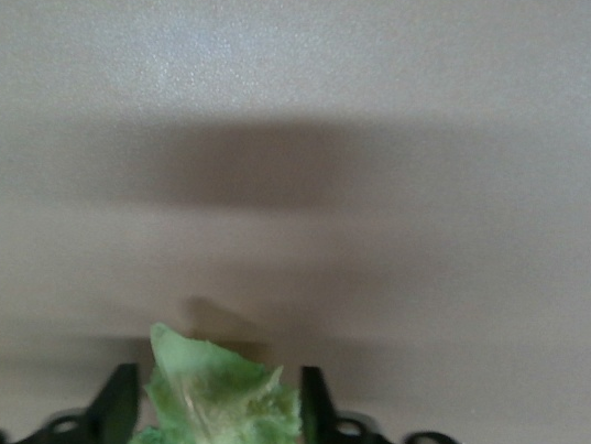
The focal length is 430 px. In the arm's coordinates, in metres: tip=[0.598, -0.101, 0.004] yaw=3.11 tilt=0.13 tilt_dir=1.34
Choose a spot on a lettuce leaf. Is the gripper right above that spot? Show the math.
Lettuce leaf: pixel (223, 440)
Where the gripper would land: (222, 387)
Offset right in the image ~ 0.001 m
Offset up in the image ~ -0.009 m
Image right, in the arm's axes = (cos(yaw), sin(yaw)) = (cos(3.11), sin(3.11)) = (-1.000, 0.032)
Image up, in the arm's axes = (-sin(yaw), cos(yaw)) = (-0.032, -1.000)
Move = offset right * image right + offset up * image up = 0.001 * (-1.000, 0.032) + (-0.009) * (-0.032, -1.000) = (-0.001, 0.009) m
Target = tip + move = (0.598, -0.101) + (-0.001, 0.009) = (0.597, -0.092) m
Distance to move = sqrt((-0.001)**2 + 0.009**2) = 0.009 m
Lined up (within 0.02 m)? 0.009 < 0.02, so yes
